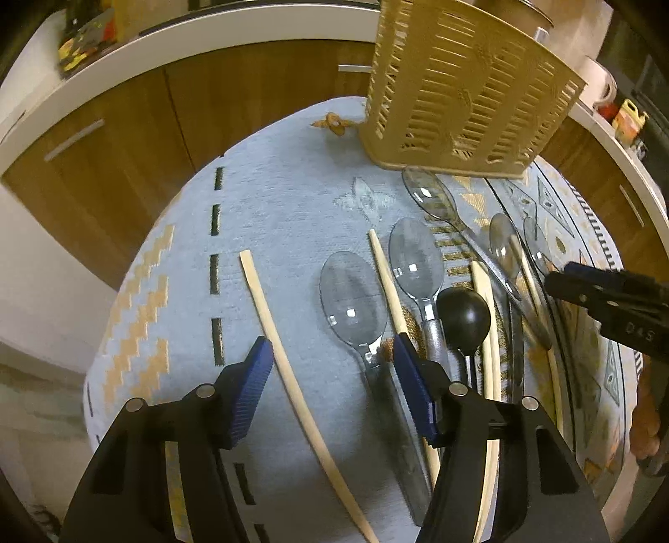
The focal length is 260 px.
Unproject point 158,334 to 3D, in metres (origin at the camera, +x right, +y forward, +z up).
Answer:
(-0.104, 0.124, -0.034)

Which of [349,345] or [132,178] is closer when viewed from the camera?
[349,345]

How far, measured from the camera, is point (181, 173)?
0.347 meters

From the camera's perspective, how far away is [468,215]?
0.584ft

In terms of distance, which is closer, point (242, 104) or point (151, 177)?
point (242, 104)

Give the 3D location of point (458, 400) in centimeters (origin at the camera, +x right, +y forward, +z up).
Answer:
(3.9, 6.6, -3.8)

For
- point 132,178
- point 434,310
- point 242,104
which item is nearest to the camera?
point 434,310

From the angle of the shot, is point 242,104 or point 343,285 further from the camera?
point 242,104

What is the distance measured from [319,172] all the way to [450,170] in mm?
113

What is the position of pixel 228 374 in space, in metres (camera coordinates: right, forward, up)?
(-0.039, 0.084, -0.036)

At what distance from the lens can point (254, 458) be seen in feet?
0.337

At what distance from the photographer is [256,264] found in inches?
5.80

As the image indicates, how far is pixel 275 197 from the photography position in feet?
0.554

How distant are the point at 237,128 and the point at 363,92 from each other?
0.193 m

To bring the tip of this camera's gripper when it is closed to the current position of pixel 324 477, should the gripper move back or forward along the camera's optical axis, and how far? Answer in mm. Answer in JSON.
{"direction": "back", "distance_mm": 29}

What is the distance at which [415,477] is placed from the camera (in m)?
0.102

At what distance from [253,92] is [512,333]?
38.8 cm

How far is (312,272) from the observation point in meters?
0.148

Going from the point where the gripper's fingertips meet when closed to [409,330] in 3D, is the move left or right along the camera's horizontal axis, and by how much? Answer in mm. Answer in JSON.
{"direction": "right", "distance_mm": 42}

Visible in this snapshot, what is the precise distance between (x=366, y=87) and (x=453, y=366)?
1.207ft

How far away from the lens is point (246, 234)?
0.510 ft

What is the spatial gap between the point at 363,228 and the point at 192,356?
12.9 cm

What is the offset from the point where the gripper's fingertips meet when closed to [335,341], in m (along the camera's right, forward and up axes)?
(0.001, 0.002, 0.000)

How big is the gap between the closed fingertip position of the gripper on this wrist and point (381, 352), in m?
0.026

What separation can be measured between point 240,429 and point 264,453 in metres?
0.053

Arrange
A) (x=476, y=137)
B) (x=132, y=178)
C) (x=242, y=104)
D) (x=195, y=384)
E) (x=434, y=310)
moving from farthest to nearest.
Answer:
(x=132, y=178), (x=242, y=104), (x=476, y=137), (x=434, y=310), (x=195, y=384)

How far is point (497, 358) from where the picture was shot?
5.10 inches
